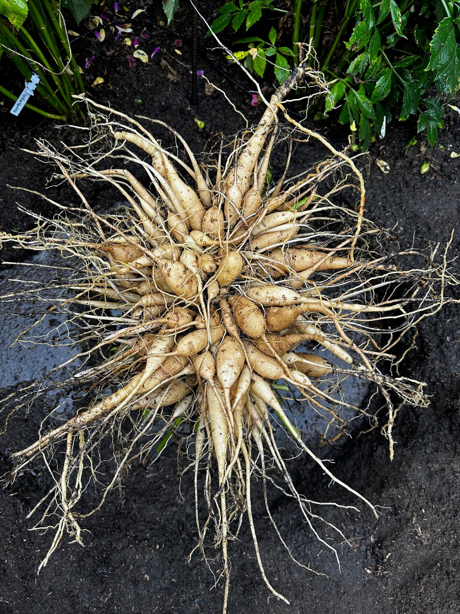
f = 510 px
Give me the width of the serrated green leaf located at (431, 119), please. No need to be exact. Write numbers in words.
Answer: Thirty-nine millimetres.
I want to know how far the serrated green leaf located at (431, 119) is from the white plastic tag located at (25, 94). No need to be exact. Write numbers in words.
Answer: Six hundred forty-four millimetres.
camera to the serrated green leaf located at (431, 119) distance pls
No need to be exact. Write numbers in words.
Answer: Eight hundred twenty-one millimetres.
